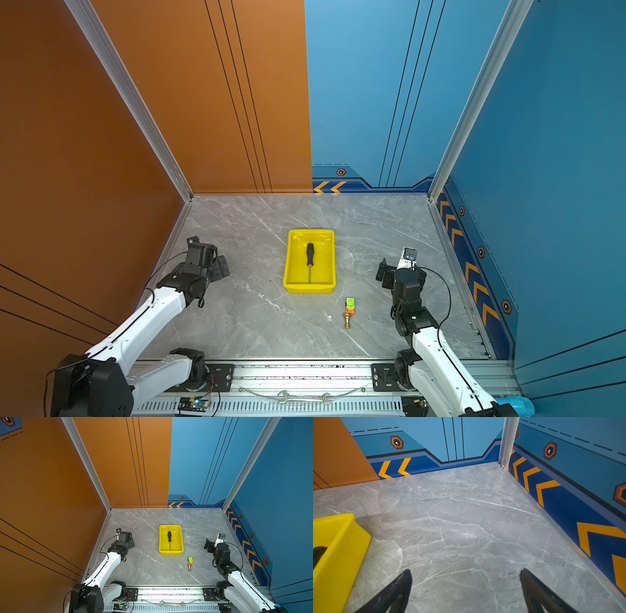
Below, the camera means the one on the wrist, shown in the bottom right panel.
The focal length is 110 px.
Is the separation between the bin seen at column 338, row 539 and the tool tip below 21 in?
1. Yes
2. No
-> 1
